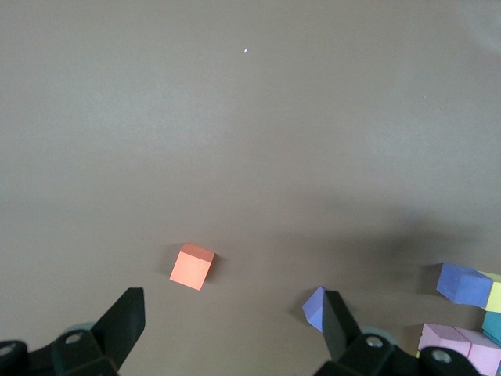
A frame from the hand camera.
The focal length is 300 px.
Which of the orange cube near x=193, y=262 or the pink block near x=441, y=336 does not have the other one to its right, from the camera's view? the pink block
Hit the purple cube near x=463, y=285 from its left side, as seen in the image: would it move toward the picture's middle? no
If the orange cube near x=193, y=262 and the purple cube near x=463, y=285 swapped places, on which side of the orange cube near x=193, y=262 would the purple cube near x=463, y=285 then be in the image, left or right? left
